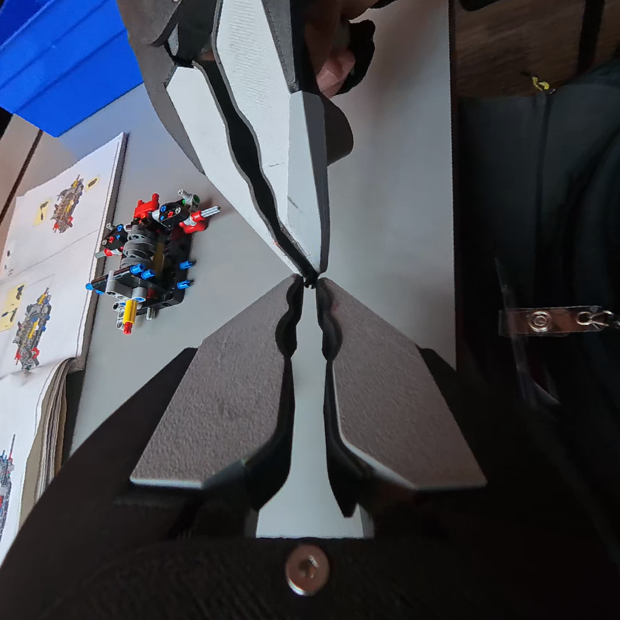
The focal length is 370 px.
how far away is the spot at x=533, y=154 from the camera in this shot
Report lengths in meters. 0.277
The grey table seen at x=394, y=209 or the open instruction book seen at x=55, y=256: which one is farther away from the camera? open instruction book
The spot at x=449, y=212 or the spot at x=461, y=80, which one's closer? spot at x=449, y=212
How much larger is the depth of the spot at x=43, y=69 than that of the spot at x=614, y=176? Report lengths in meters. 0.255
